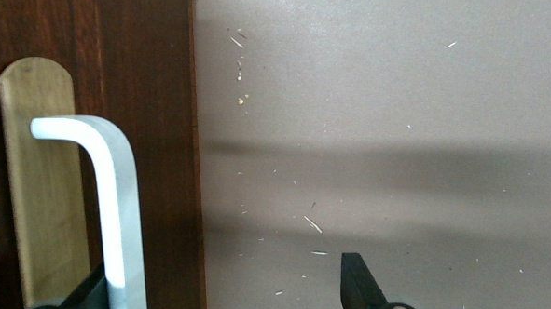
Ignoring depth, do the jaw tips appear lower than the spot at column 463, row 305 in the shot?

no

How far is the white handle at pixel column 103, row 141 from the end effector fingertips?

about 3.3 in

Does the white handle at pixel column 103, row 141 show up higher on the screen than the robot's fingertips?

yes

